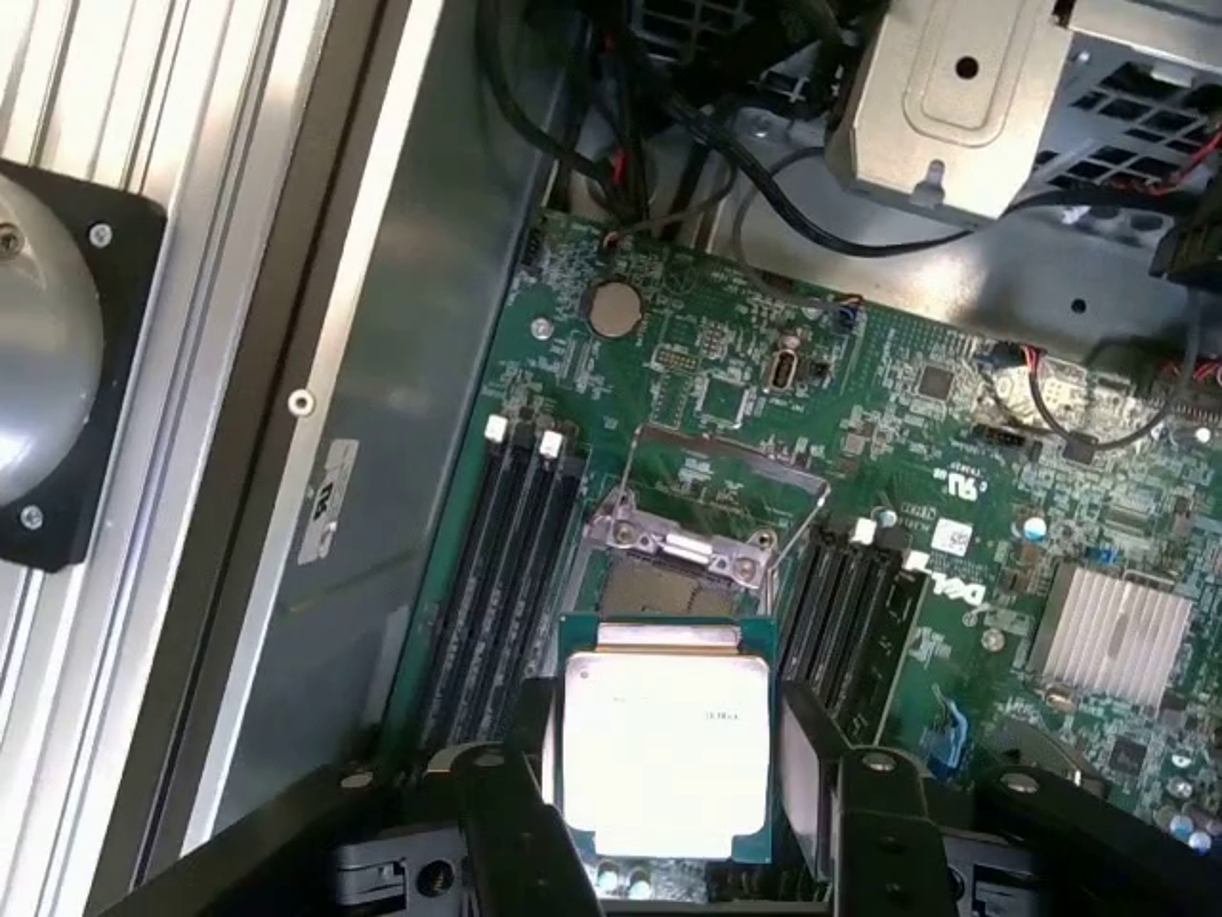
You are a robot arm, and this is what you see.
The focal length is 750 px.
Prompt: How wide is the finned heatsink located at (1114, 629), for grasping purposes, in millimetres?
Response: roughly 45 millimetres

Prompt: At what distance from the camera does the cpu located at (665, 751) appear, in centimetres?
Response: roughly 13.7 centimetres

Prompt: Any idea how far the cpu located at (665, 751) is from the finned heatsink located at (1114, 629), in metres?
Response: roughly 0.217 metres

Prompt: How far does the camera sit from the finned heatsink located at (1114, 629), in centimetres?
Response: roughly 26.9 centimetres

